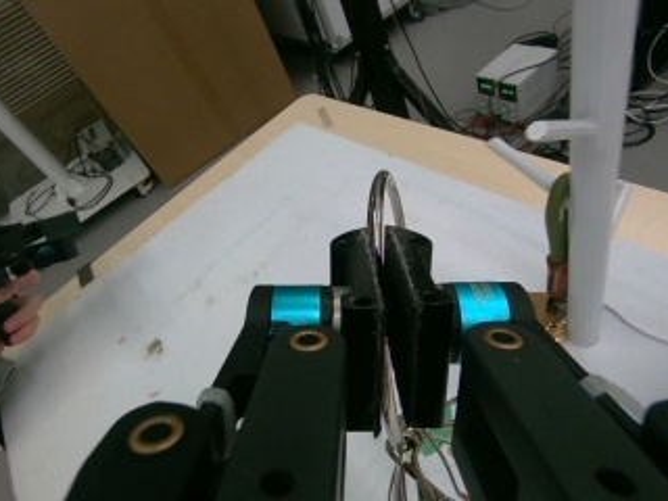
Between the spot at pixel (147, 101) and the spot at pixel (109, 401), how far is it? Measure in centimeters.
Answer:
Roughly 156.9 centimeters in a straight line.
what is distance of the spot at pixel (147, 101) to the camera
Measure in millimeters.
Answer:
Depth: 1736 millimeters.
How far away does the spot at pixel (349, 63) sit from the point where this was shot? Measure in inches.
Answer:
84.7 inches or so.
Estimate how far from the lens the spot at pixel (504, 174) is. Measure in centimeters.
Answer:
The depth is 47.1 centimeters.
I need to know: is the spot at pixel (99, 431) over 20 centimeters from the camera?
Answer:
Yes.
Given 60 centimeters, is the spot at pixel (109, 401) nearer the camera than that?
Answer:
Yes.
